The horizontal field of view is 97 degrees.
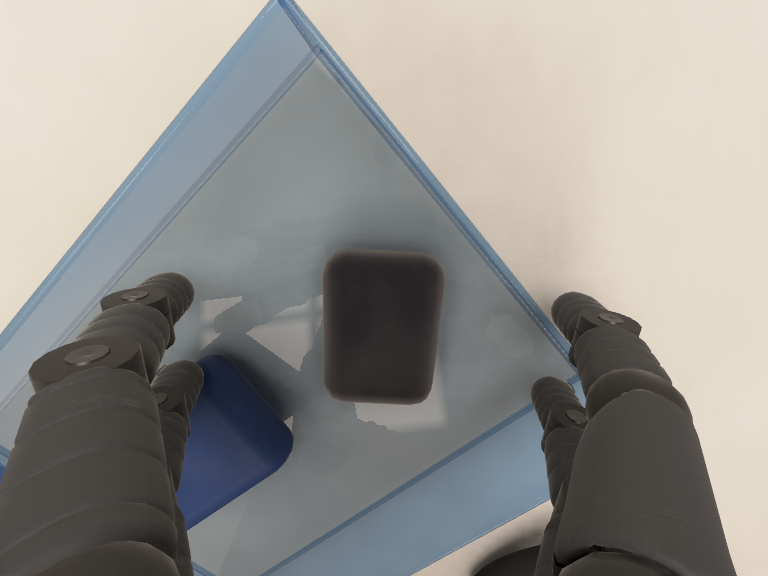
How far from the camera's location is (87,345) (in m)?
0.073

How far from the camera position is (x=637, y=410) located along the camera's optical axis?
6.3 centimetres

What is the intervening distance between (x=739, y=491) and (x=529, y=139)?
0.765 feet

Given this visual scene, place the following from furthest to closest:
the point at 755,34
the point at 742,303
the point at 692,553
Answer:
the point at 742,303, the point at 755,34, the point at 692,553

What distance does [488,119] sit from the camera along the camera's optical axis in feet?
0.416

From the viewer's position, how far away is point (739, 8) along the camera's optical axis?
114mm

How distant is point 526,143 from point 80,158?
0.172 meters

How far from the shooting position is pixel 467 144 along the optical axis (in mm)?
130

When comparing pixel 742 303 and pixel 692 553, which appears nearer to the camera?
pixel 692 553

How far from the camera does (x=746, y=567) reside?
0.216 m

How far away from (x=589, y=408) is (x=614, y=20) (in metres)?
0.128

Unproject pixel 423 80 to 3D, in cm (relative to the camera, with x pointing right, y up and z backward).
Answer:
(1.4, 7.4, -12.3)

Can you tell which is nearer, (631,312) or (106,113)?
(106,113)

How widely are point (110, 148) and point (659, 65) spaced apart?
0.669 feet

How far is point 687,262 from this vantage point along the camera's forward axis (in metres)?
0.146

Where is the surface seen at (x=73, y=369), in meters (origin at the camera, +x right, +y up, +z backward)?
(-0.059, -0.016, -0.065)

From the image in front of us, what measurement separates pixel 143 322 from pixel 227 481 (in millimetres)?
95

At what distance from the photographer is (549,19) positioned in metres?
0.116

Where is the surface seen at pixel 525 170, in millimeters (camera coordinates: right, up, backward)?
(55, 46, -133)

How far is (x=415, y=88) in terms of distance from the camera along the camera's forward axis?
0.405ft

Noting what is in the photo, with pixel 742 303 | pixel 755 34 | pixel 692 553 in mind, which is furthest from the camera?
pixel 742 303
